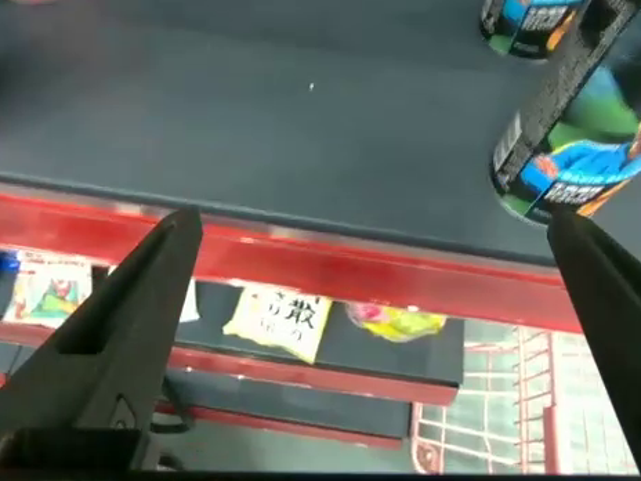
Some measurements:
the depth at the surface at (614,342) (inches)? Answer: Approx. 3.6 inches.
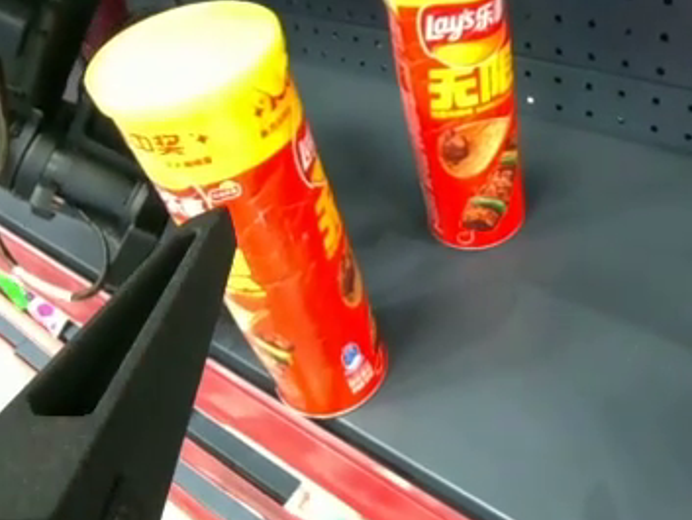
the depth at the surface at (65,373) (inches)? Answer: Approx. 3.4 inches.
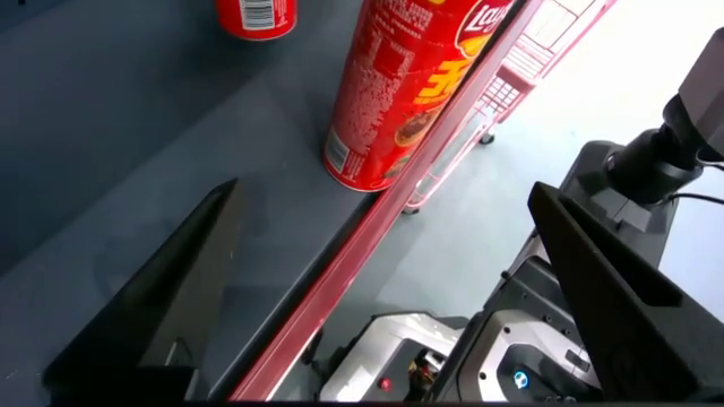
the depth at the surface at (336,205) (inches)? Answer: Approx. 11.2 inches.
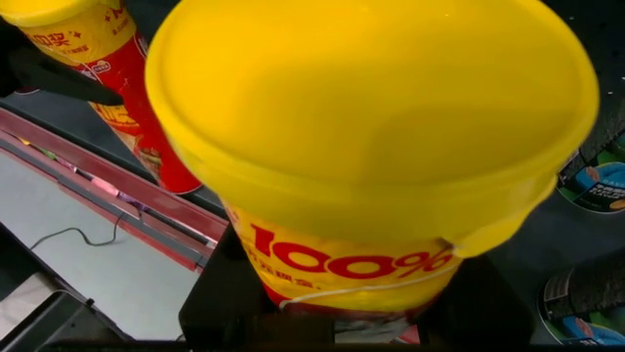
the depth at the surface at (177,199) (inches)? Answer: Approx. 14.5 inches.
